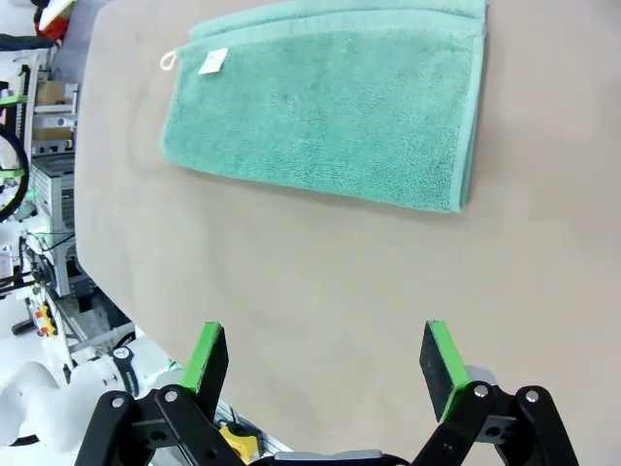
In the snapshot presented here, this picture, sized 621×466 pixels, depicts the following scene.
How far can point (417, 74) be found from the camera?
242 millimetres

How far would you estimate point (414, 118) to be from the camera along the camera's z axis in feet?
0.817

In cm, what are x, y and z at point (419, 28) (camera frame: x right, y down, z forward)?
(8.4, -16.6, 23.1)

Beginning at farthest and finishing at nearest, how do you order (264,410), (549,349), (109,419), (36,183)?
(36,183) → (264,410) → (549,349) → (109,419)

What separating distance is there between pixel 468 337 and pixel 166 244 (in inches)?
15.85

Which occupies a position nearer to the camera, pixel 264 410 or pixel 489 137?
pixel 489 137

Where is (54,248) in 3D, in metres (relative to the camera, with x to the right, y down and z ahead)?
(-1.166, 0.030, 1.298)

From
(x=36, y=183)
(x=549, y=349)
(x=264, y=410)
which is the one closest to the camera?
(x=549, y=349)

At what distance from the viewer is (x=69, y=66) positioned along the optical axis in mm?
2465

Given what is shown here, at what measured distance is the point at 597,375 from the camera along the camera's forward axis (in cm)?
19.4

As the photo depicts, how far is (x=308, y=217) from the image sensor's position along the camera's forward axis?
1.063 feet

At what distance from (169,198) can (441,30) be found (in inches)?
15.10

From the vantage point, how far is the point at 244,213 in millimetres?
371

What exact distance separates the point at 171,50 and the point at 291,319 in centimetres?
38.3

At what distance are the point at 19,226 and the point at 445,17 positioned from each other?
172.8cm

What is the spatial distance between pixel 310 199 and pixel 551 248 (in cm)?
20.8

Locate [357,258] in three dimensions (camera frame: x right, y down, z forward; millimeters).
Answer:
(39, 15, 302)

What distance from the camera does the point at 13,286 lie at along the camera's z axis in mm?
1556

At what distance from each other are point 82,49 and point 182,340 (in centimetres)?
307.1

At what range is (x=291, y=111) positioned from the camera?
31.1cm

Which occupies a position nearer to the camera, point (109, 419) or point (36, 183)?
point (109, 419)

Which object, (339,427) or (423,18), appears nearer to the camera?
(423,18)

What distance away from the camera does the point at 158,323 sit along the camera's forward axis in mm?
532
